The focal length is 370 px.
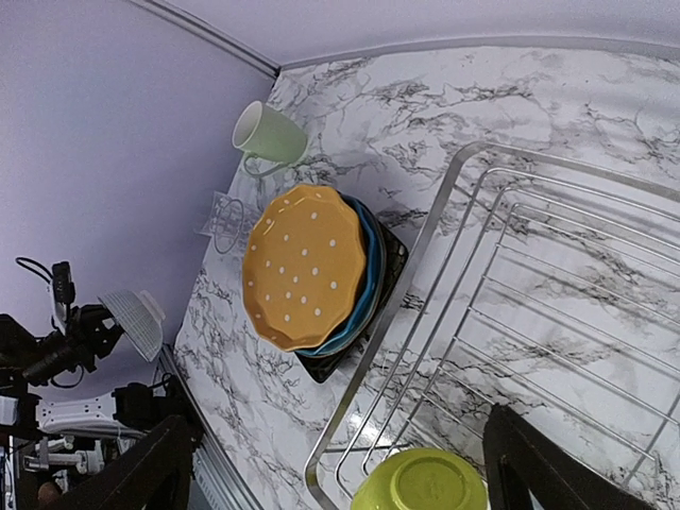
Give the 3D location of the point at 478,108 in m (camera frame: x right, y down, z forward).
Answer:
(0.163, -0.159, 0.364)

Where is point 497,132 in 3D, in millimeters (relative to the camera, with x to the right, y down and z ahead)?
(173, -125, 343)

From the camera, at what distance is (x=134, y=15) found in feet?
1.900

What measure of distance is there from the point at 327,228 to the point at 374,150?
0.445 feet

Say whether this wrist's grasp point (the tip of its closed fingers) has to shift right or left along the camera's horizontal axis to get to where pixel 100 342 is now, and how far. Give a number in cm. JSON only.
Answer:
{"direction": "left", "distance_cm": 32.1}

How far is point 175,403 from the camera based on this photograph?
0.663m

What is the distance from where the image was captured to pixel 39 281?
24.28 inches

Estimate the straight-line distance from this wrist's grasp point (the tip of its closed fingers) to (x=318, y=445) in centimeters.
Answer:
20.9

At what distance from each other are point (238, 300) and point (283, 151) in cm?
26.5

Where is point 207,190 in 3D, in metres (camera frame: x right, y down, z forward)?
(-0.289, -0.143, 0.813)

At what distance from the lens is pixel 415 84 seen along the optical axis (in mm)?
441

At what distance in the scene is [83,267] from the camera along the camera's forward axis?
675 mm

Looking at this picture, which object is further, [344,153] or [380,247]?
[344,153]

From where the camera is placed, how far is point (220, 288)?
681mm

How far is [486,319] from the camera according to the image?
0.310 metres

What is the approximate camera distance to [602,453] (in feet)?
0.661

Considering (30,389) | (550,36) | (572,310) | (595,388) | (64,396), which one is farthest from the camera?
(64,396)

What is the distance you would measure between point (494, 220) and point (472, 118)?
125 millimetres

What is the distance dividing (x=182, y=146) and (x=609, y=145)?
773mm

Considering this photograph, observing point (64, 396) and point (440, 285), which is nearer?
point (440, 285)

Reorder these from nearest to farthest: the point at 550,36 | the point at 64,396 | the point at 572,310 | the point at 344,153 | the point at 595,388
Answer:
1. the point at 595,388
2. the point at 572,310
3. the point at 550,36
4. the point at 344,153
5. the point at 64,396

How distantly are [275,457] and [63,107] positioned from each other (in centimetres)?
74.6

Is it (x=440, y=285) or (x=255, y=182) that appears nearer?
(x=440, y=285)

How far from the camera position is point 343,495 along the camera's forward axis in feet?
1.199

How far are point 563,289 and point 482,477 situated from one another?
17.9 centimetres

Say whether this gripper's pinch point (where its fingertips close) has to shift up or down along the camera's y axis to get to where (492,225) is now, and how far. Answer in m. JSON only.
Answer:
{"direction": "up", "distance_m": 0.077}

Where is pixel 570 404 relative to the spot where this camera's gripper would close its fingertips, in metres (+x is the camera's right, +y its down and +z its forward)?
(0.190, 0.071, 0.141)
